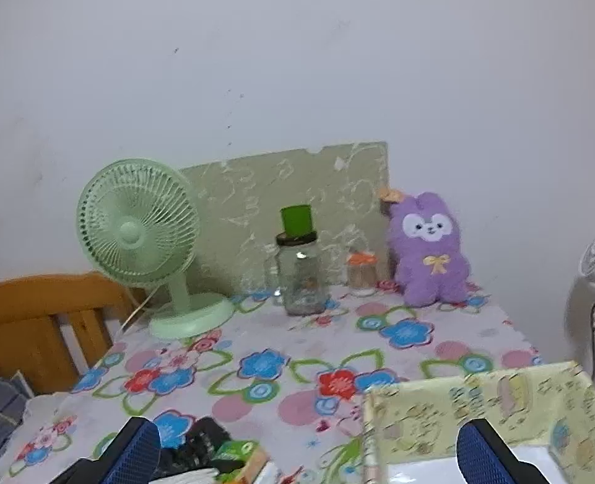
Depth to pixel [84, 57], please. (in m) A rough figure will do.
roughly 0.70 m
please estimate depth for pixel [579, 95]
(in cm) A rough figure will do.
roughly 64 cm
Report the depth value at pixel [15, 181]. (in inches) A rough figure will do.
roughly 31 in
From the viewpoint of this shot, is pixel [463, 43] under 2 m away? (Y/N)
Y
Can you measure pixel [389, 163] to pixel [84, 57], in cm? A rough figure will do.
roughly 71 cm
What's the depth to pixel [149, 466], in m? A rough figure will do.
roughly 0.09 m
